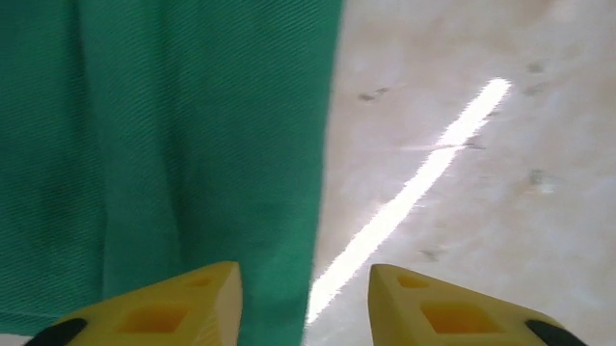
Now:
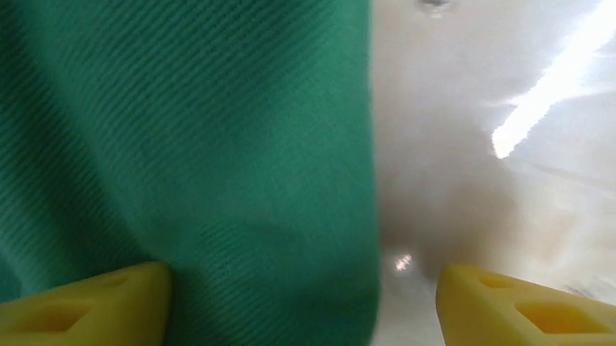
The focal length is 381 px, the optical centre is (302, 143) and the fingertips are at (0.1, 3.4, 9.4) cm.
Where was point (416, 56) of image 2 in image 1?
[357, 122]
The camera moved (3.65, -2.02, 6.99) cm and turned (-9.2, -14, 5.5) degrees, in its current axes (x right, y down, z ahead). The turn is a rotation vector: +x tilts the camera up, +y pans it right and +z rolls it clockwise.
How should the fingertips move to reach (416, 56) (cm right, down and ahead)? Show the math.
Same point in image 1: (357, 122)
Lens distortion: small
Without the rotation = (357, 122) rotated by (9.2, 14, -5.5) degrees = (455, 45)
Parallax in x = 455 − 416 = 39 px
Pixels from centre = 455 − 302 = 153 px
Depth = (focal length × move right − pixels from centre × move ahead) ÷ parallax = (381 × 3.65 − 153 × 6.99) ÷ 39 = (1390.65 − 1069.47) ÷ 39 = 321.18 ÷ 39 = 8.2 cm
Right of the camera = (x − centre x) × depth ÷ focal length = (416 − 302) × 8.2 ÷ 381 = 2.5 cm
Down from the camera = (y − centre y) × depth ÷ focal length = (56 − 143) × 8.2 ÷ 381 = -1.9 cm
From the fingertips = (right, down, depth) − fingertips = (2.5, -1.9, 8.2) − (0.1, 3.4, 9.4) = (2.4, -5.3, -1.2) cm
Would closing now pinch that exact spot? no
